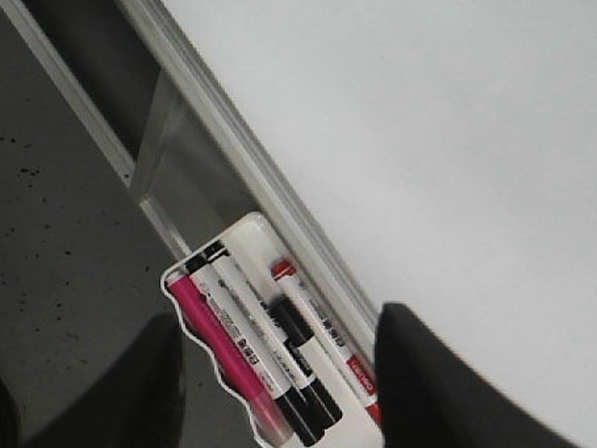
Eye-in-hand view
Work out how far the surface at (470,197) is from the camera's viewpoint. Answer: Depth: 25.5 cm.
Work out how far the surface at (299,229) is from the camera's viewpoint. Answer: Depth: 30.3 cm.
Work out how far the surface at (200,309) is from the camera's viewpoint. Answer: Depth: 42.8 cm.
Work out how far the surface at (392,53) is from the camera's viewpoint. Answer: Depth: 24.9 cm.
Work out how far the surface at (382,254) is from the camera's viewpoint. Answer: Depth: 28.7 cm.
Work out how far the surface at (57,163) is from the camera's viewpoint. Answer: Depth: 108.7 cm.
